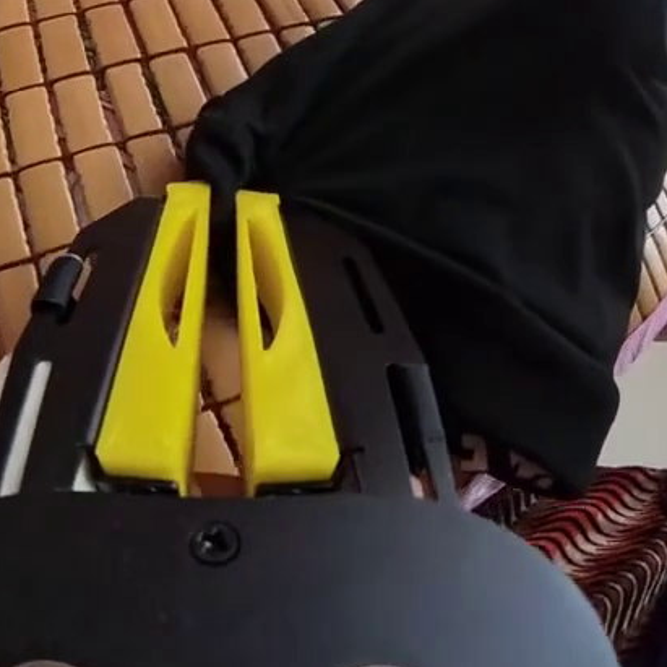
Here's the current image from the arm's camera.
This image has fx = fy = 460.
Can you tell how far the point at [266, 447] is from the camera? A rough figure will do. Tell me briefly.
Answer: I'd estimate 71 millimetres.
Can you tell how far the point at [18, 279] is from the camera? A rough figure will do. Tell me briefly.
Answer: I'd estimate 142 millimetres.
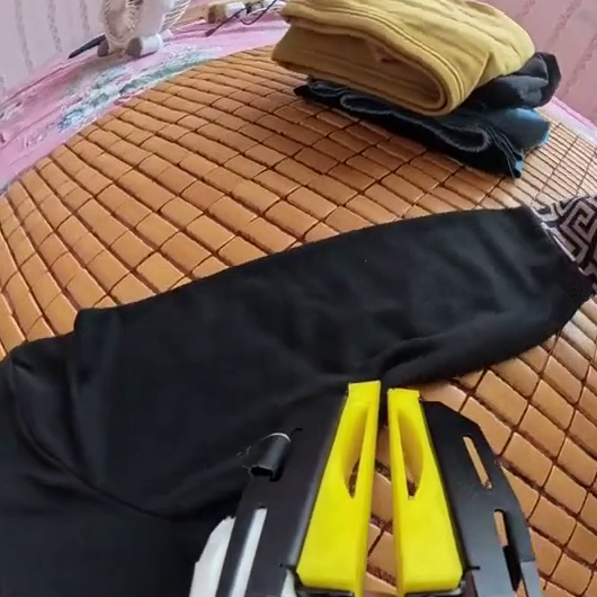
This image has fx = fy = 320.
Can you tell how far the point at [133, 544] is from the camera? A rough figure will do. Tell me briefly.
Answer: I'd estimate 121 millimetres.
Can you tell how far the point at [428, 542] is from the camera? A rough figure will do. Tell me briefly.
Answer: I'd estimate 50 millimetres.
